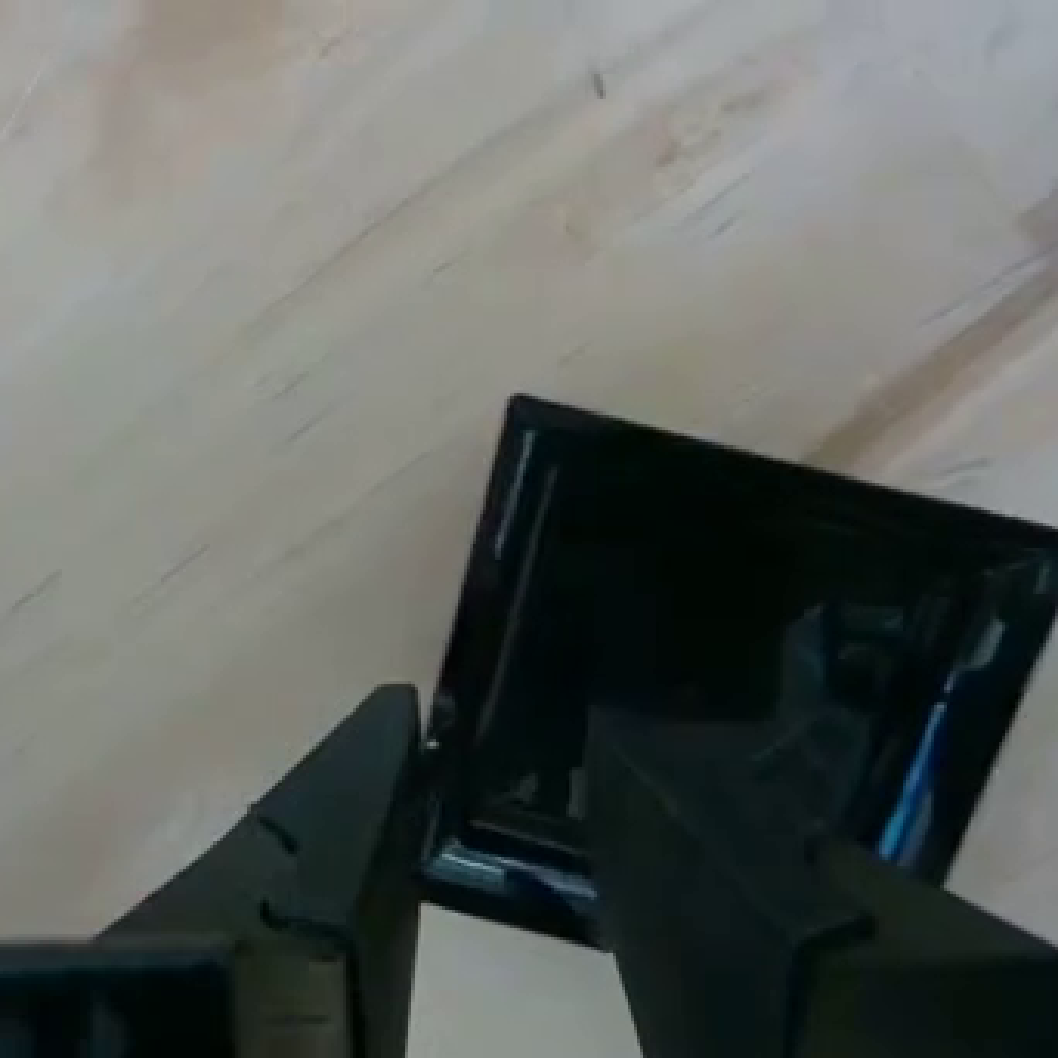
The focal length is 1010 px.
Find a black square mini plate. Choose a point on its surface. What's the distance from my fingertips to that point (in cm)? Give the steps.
Where the fingertips would meet: pixel (509, 741), depth ≈ 11.0 cm
Black square mini plate: pixel (734, 598), depth ≈ 11.1 cm
Ahead = object depth − fingertip depth = 11.1 − 11.0 = 0.1 cm
Right of the fingertips ≈ 2.5 cm
Down from the fingertips ≈ -1.5 cm
Total distance = √(ahead² + right² + down²) = √(0.1² + 2.5² + (-1.5)²) = 2.9 cm
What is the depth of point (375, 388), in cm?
12.4
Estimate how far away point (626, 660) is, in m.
0.11
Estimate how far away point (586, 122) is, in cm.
11.4
